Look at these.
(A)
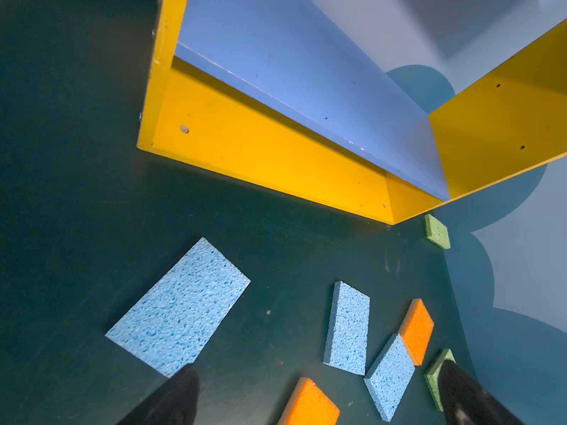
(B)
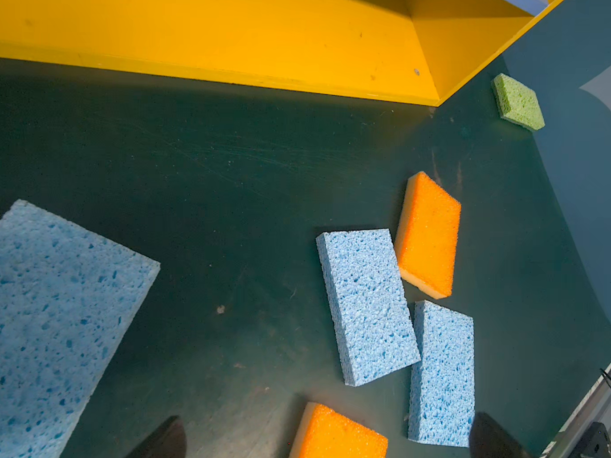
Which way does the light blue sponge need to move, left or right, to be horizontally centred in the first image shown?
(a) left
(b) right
(b) right
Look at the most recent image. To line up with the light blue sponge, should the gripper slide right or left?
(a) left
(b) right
(a) left
